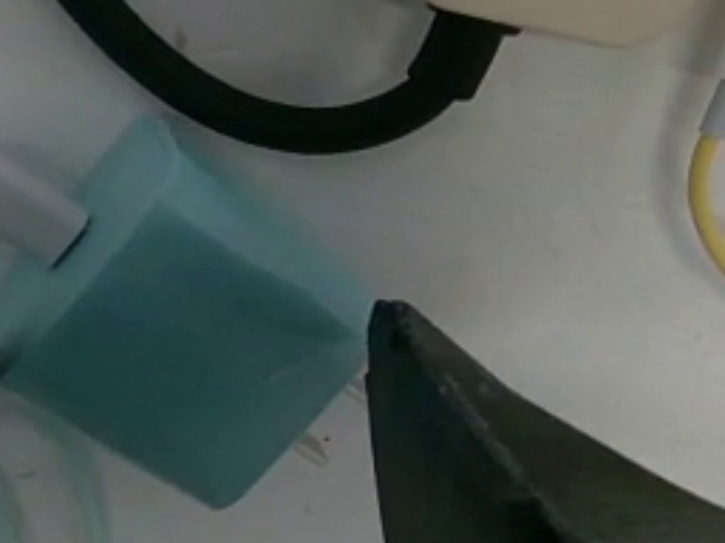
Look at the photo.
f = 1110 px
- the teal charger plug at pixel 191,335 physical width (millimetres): 42
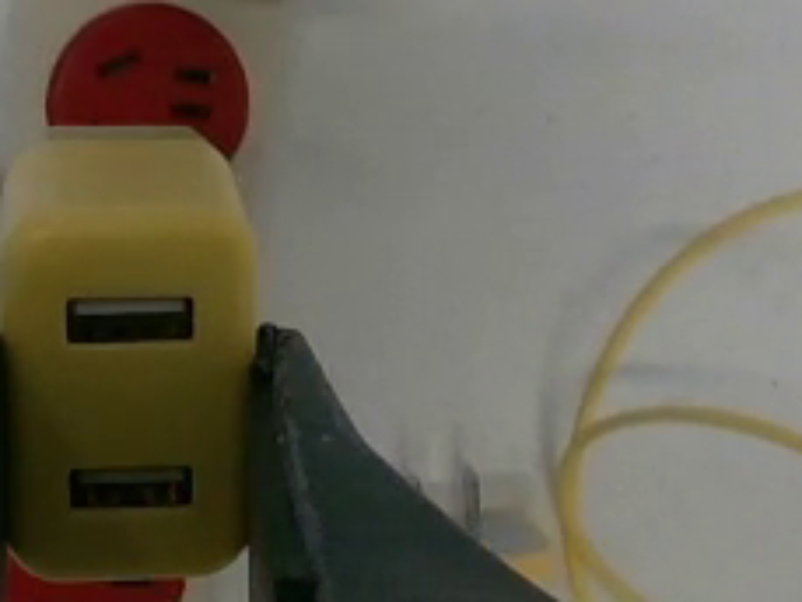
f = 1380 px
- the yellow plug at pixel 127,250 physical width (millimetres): 23
